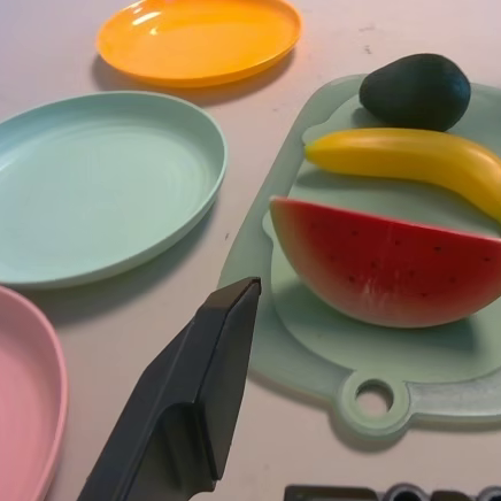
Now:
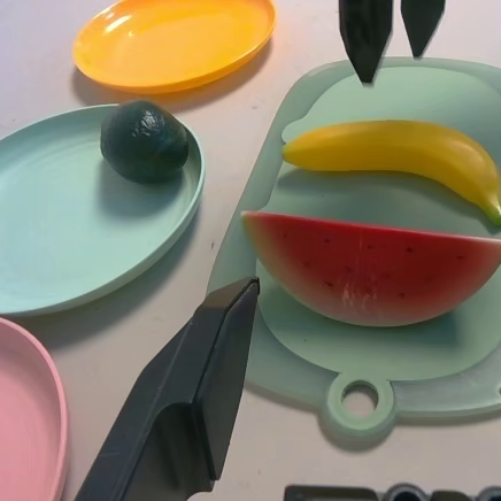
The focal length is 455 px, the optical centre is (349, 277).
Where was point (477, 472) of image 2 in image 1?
[492, 480]
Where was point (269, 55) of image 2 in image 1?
[292, 63]
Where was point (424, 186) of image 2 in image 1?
[443, 197]
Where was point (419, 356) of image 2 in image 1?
[436, 360]
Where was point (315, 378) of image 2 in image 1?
[329, 375]
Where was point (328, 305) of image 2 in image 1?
[347, 300]
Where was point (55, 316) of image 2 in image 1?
[59, 294]
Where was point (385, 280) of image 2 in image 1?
[409, 279]
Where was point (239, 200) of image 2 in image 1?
[256, 195]
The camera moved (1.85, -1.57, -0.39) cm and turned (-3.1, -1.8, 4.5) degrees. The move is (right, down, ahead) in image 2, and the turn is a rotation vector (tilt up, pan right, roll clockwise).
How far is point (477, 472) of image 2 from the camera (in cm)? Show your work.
Match in image 1: (492, 480)
Lens distortion: small
Without the rotation = (492, 480) rotated by (3.1, 1.8, -4.5) degrees = (519, 441)
Disparity in x = 519 − 477 = 42 px
Pixels from centre = 519 − 349 = 170 px
Depth = (focal length × move right − pixels from centre × move ahead) ÷ disparity = (455 × 1.85 − 170 × (-0.39)) ÷ 42 = (841.75 − (-66.3)) ÷ 42 = 908.05 ÷ 42 = 21.6 cm
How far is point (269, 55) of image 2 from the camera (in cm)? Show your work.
Match in image 1: (292, 63)
Lens distortion: small
Without the rotation = (292, 63) rotated by (3.1, 1.8, -4.5) degrees = (287, 38)
Disparity in x = 287 − 269 = 18 px
Pixels from centre = 287 − 349 = -62 px
Depth = (focal length × move right − pixels from centre × move ahead) ÷ disparity = (455 × 1.85 − (-62) × (-0.39)) ÷ 18 = (841.75 − 24.18) ÷ 18 = 817.57 ÷ 18 = 45.4 cm
